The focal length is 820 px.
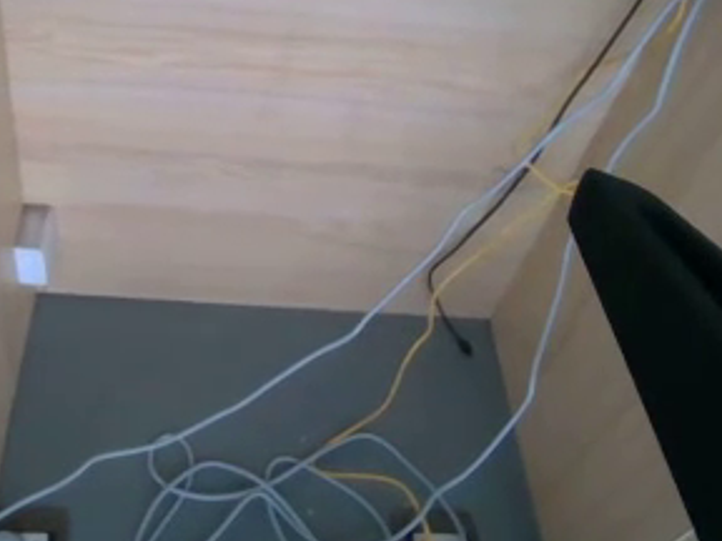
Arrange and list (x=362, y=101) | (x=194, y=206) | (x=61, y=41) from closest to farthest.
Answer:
1. (x=61, y=41)
2. (x=362, y=101)
3. (x=194, y=206)

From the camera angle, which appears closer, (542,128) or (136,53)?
(136,53)

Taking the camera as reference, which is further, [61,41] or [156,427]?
[156,427]

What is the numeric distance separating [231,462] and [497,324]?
1.566 ft

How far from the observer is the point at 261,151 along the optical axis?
1.10 meters

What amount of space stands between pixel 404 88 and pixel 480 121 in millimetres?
115

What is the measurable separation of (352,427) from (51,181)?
0.56m

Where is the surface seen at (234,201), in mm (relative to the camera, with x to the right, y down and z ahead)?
(-178, -95, 1169)

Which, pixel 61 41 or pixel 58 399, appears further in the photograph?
pixel 58 399

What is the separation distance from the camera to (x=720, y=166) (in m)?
0.92

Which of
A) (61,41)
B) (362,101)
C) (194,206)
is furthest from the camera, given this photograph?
(194,206)

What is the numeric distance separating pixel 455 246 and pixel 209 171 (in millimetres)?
385

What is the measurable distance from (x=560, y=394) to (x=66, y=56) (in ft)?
2.56

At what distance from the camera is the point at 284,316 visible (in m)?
1.34

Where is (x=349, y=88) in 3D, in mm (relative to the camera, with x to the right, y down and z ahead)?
(-15, -223, 1040)

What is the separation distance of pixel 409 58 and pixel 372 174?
19.0 centimetres

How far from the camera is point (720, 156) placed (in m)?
0.92

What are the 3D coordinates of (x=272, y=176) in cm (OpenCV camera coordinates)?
(-12.2, -12.6, 113.7)

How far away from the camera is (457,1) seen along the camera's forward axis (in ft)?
3.16

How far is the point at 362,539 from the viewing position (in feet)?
3.85

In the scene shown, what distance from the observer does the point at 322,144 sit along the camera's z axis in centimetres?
110.2

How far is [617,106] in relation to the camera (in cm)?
107.2

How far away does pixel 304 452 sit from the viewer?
122.1 cm
